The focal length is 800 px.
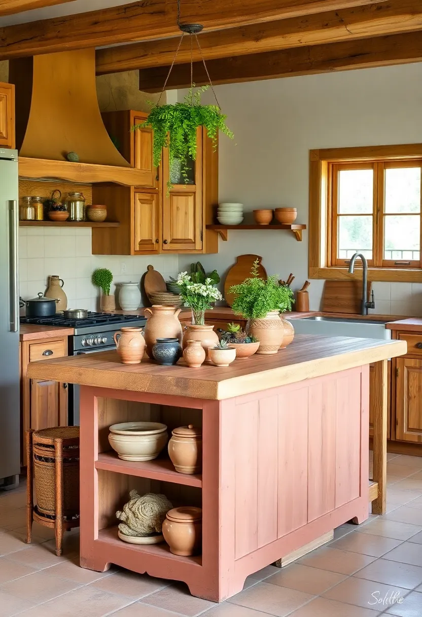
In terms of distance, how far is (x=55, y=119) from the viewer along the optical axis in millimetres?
5844

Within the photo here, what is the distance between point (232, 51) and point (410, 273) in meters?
2.29

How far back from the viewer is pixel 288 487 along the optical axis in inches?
150

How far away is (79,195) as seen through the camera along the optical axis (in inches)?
251

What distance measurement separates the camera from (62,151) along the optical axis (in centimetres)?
581

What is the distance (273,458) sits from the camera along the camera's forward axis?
369cm

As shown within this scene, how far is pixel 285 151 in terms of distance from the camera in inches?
275

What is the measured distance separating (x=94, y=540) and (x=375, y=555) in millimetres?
1383

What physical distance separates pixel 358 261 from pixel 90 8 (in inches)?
120

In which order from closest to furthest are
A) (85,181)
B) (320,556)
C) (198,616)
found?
(198,616), (320,556), (85,181)

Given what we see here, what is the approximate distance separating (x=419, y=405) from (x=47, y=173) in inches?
124

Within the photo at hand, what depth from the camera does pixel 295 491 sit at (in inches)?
152

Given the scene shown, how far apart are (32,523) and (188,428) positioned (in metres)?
1.18

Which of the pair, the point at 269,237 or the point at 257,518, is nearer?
the point at 257,518

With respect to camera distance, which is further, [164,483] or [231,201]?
[231,201]

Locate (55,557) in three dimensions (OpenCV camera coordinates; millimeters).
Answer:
(-770, 1232, 3939)

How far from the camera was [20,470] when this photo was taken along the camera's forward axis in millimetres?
5172

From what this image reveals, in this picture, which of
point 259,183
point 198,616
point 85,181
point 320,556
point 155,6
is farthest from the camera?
point 259,183

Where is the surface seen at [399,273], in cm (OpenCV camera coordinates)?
(154, -29, 649)

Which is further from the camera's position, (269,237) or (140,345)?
(269,237)

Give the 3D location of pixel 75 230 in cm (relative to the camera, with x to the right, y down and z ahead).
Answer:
(-112, -64, 658)

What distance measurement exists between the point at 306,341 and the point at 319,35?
6.45ft

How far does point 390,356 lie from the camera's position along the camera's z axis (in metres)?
4.41
